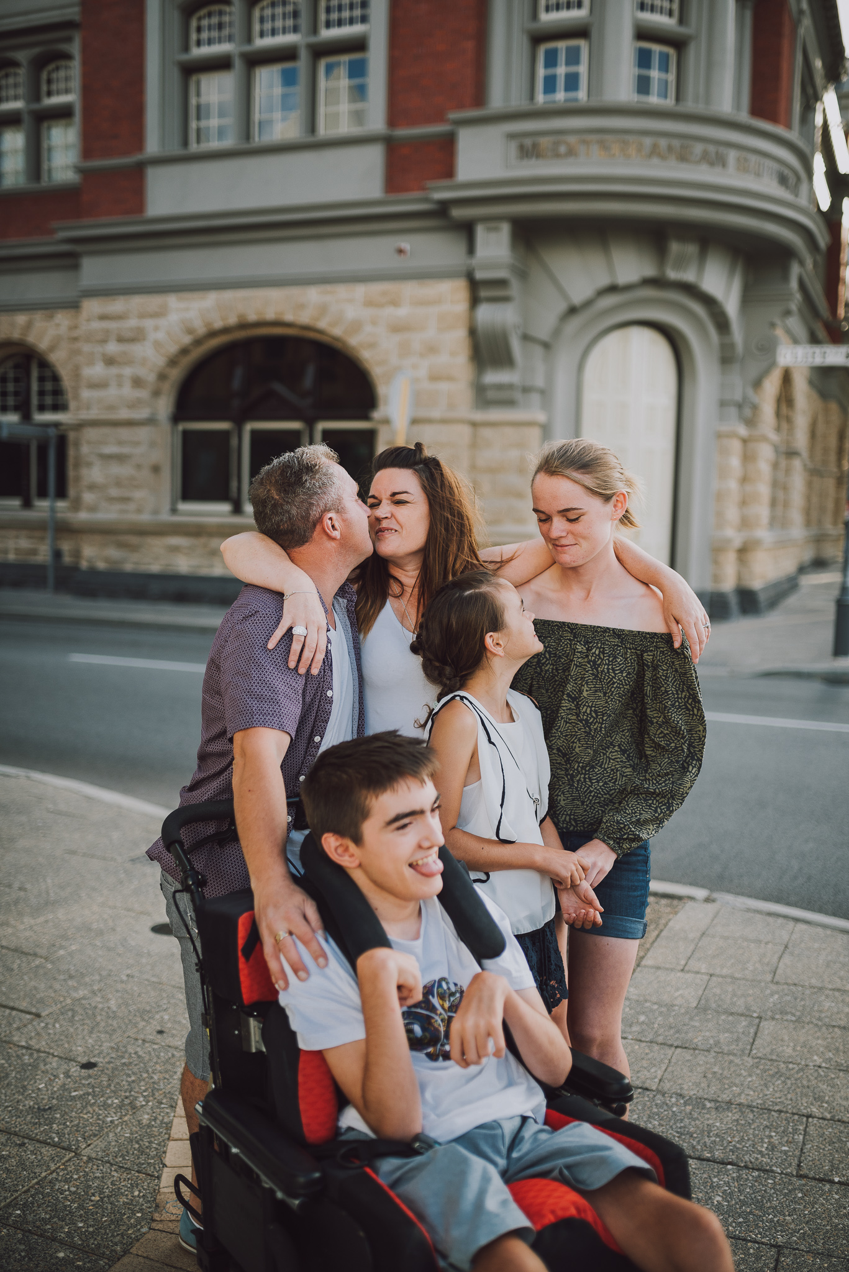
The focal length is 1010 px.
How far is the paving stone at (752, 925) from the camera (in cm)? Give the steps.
Edges: (713, 920), (789, 939)
Real size ≈ 34.5 cm
Apparent size = √((789 - 713)² + (939 - 920)²) = 78 px
Distance from the camera = focal length · real size / apparent size = 1010 · 34.5 / 78 = 446.7 cm
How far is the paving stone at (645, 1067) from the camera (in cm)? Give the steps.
Edges: (648, 1041), (648, 1089)
Real size ≈ 15.8 cm
Apparent size = 1089 - 1041 = 48 px
Distance from the camera = focal length · real size / apparent size = 1010 · 15.8 / 48 = 332.5 cm
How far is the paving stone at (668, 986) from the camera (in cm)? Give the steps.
Edges: (631, 982), (703, 992)
Real size ≈ 27.8 cm
Apparent size = √((703 - 631)² + (992 - 982)²) = 73 px
Distance from the camera = focal length · real size / apparent size = 1010 · 27.8 / 73 = 384.6 cm
